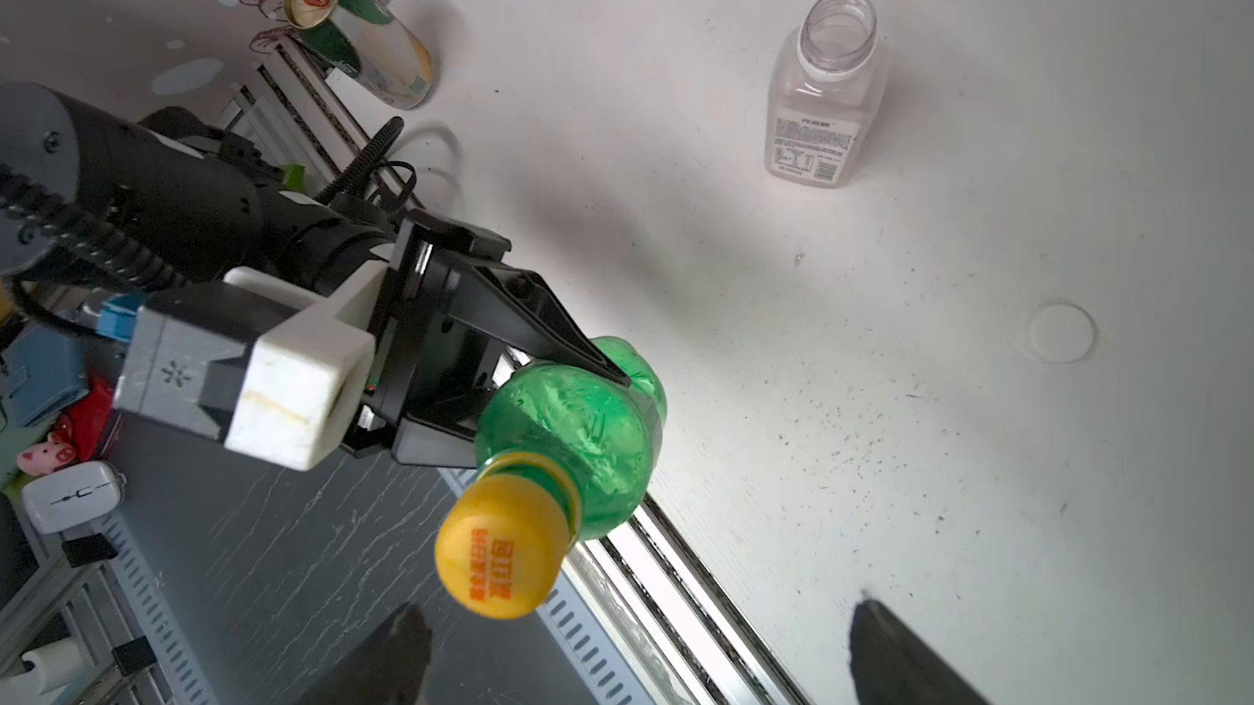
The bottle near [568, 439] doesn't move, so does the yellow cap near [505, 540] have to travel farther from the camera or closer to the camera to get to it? Farther.
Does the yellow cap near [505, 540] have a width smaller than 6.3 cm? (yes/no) Yes.
